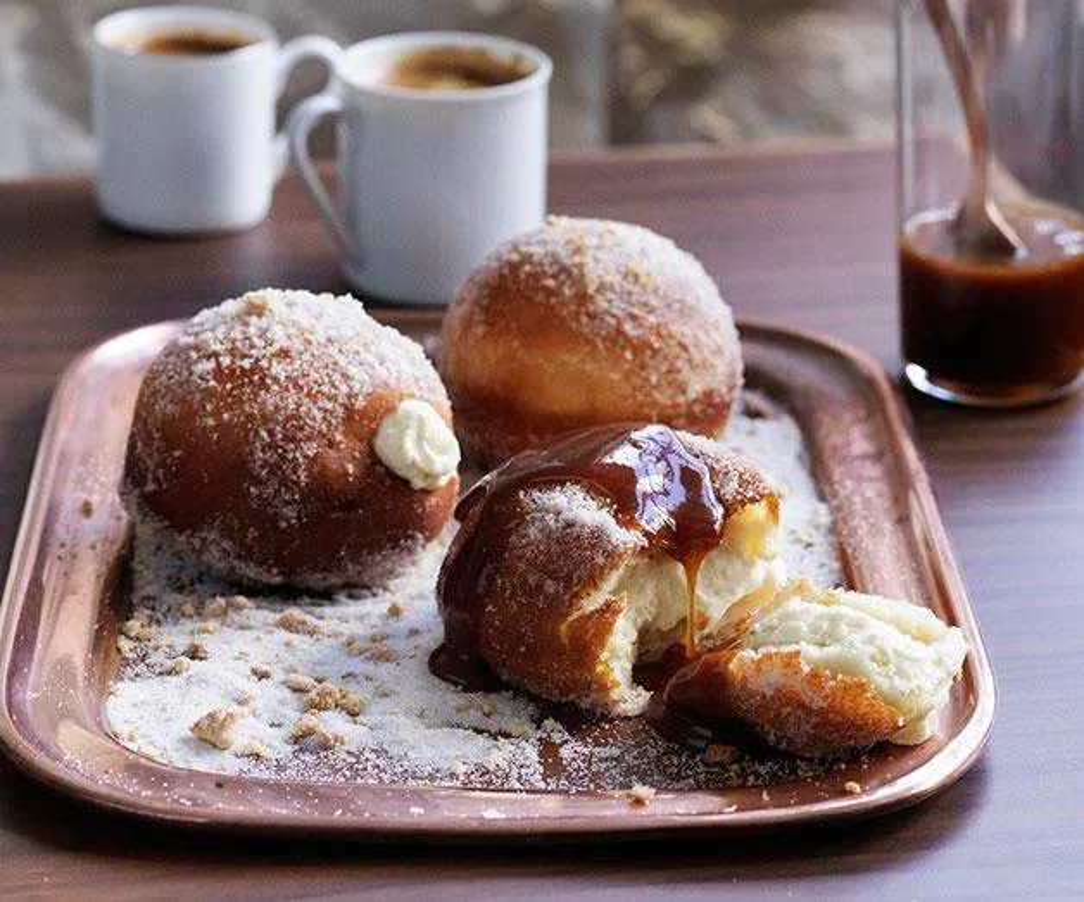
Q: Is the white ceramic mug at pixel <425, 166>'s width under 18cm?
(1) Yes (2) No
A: (1)
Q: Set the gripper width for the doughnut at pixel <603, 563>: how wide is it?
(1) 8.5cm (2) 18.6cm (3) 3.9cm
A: (1)
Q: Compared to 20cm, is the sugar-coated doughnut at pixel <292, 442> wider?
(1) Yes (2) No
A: (2)
